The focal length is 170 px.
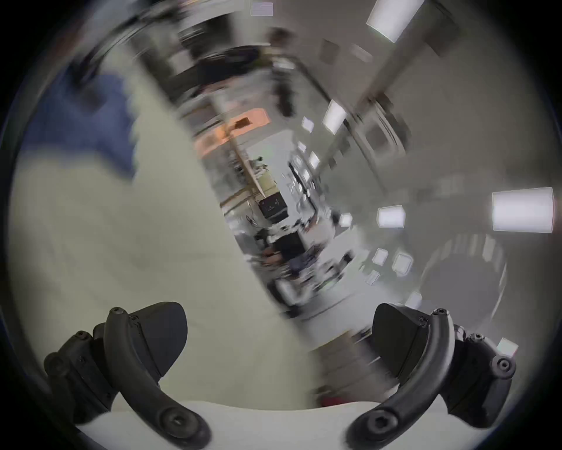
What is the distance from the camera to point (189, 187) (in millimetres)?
811

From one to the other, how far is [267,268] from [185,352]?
2533mm

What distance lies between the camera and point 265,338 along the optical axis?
0.581 meters

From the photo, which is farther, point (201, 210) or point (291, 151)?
point (291, 151)

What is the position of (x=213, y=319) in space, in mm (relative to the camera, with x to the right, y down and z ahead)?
(-200, 280, 418)

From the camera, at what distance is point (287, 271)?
2688 mm

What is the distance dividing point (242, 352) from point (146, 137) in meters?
0.948

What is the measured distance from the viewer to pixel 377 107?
7.974ft

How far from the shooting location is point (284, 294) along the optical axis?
234.8 centimetres

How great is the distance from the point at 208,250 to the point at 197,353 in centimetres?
43.8

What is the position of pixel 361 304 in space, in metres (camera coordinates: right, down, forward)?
(1.470, 1.459, 2.600)

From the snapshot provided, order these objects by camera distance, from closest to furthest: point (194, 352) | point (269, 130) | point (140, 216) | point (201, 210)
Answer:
point (194, 352) → point (140, 216) → point (201, 210) → point (269, 130)

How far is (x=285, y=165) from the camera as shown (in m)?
7.756

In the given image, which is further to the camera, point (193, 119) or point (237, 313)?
point (193, 119)

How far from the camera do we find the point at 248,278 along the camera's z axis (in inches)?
34.32

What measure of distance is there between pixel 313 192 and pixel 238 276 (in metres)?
7.474

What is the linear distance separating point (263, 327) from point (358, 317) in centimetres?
249.7

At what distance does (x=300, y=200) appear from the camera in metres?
7.871

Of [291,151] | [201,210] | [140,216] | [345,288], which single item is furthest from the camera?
[291,151]

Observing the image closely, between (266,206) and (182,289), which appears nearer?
(182,289)

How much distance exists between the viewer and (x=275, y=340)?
2.078 feet

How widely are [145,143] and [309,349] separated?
1.423 m

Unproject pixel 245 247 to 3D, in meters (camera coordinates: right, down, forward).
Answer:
(-0.604, 0.374, 2.779)
